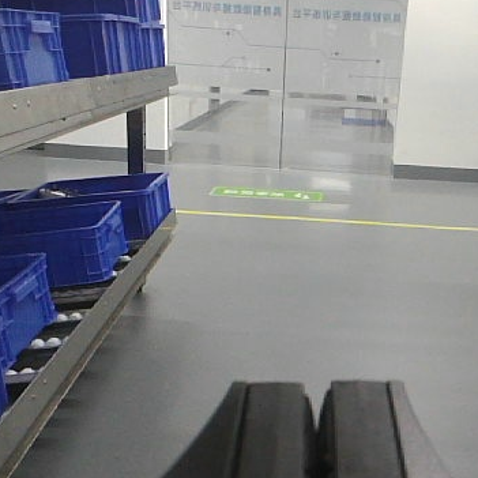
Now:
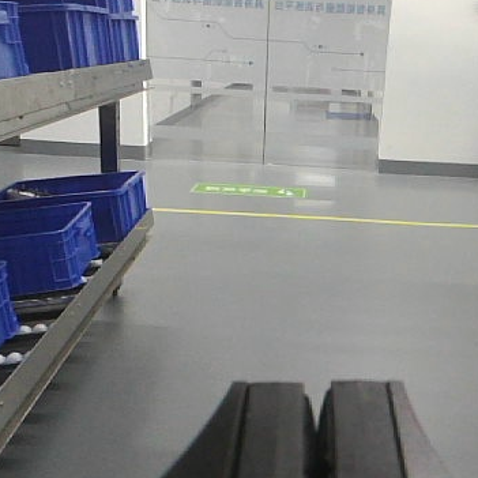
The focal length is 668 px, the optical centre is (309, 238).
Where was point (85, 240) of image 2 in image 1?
[115, 236]
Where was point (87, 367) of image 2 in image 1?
[115, 357]
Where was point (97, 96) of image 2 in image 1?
[129, 100]
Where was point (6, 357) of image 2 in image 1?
[46, 342]
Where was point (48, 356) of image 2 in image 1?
[83, 342]
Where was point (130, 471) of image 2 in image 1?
[157, 453]
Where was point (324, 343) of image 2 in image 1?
[340, 339]
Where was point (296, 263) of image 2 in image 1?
[312, 263]
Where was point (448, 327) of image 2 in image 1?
[460, 325]
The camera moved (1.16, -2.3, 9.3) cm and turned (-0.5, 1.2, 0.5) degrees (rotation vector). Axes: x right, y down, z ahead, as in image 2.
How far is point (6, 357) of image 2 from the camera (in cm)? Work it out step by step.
Same point in image 1: (46, 342)
Lens distortion: small
Corrected for the turn = (46, 342) rotated by (0.5, -1.2, -0.5) degrees = (31, 339)
Shift in x = 31 - 6 = 25 px
Pixels from centre = 31 - 309 = -278 px
Depth = (focal length * move right - pixels from centre * move ahead) / shift = (668 * 1.16 - (-278) * 9.3) / 25 = (774.88 - (-2585.4)) / 25 = 3360.28 / 25 = 134.4 cm
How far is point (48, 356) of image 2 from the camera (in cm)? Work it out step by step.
Same point in image 1: (83, 342)
Lens distortion: small
Corrected for the turn = (83, 342) rotated by (0.5, -1.2, -0.5) degrees = (69, 339)
Shift in x = 69 - 48 = 21 px
Pixels from centre = 69 - 309 = -240 px
Depth = (focal length * move right - pixels from centre * move ahead) / shift = (668 * 1.16 - (-240) * 9.3) / 21 = (774.88 - (-2232)) / 21 = 3006.88 / 21 = 143.2 cm
